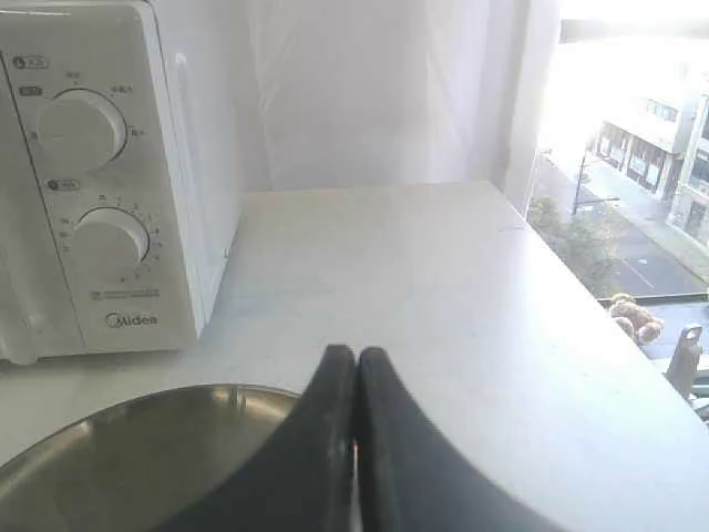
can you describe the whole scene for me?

a white table holds a white midea microwave with two round knobs on the left and a round metallic pan or bowl at the front, with dark gripper fingers reaching in from the bottom. behind the table is a pale, translucent sheet. on the right, a small teddy bear sits below the table edge, and there's a bright view of a street with buildings.

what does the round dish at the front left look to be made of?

shiny metal

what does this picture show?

a gripper's view of a white tabletop with a microwave and a round metallic dish on it, next to a street view on the right.

I need to know which is nearer the camera, the spot at column 165, row 453 or the pale curtain located at column 377, row 89.

It looks like the spot at column 165, row 453 is nearer.

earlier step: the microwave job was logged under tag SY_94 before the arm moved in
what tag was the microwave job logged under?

it was logged under tag SY_94.

